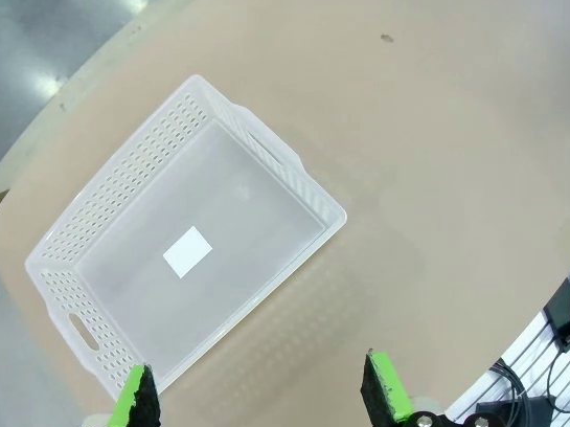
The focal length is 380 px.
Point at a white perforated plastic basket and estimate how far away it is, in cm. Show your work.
Pixel: (203, 211)
Edges: (101, 168), (244, 317)
Span in the image = √((244 - 101)² + (317 - 168)²) = 207 px
True span ≈ 21.2 cm
Distance = focal length · true span / span in the image = 380 · 21.2 / 207 = 38.9 cm
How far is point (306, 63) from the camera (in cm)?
40.3
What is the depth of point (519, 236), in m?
0.341
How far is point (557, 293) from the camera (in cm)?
43.3
